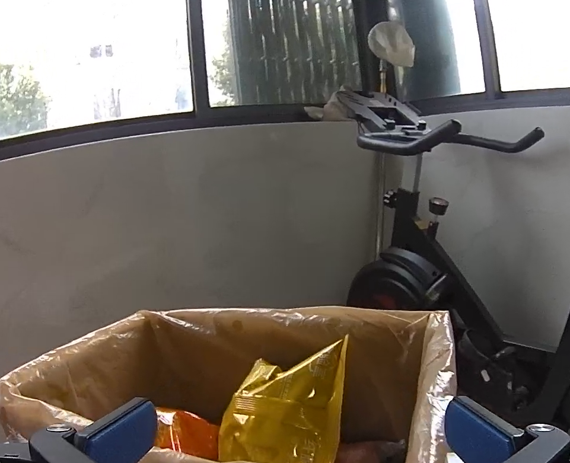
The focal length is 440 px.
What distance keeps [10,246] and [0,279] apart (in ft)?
0.318

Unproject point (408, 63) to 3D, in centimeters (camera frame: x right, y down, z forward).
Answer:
(45.7, -65.4, 158.4)

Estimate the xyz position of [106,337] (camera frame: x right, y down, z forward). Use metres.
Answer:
(-0.161, 0.090, 0.371)

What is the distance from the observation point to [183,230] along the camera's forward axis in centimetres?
133.1

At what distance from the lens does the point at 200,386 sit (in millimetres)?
403

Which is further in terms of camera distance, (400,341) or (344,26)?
(344,26)

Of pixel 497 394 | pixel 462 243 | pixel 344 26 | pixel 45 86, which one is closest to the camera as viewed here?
pixel 497 394

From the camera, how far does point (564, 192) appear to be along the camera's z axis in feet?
3.467

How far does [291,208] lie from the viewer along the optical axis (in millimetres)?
1503

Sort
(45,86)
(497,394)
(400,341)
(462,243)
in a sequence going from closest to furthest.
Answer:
1. (400,341)
2. (497,394)
3. (45,86)
4. (462,243)

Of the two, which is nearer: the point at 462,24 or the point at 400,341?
the point at 400,341

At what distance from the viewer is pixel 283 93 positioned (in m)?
1.668

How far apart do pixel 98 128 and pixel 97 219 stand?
0.316 m

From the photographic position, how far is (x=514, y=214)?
1.223 meters

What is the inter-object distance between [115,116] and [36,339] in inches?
29.13

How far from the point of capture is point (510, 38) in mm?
1273

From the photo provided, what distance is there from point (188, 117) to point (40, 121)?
496 mm

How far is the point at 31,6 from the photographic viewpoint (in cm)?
118.9

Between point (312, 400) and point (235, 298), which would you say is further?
point (235, 298)

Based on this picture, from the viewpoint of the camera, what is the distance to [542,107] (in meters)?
1.089

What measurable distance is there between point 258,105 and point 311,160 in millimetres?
274

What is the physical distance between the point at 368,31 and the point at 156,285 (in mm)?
1344

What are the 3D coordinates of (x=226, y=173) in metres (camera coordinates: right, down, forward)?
(-0.183, -0.184, 1.389)
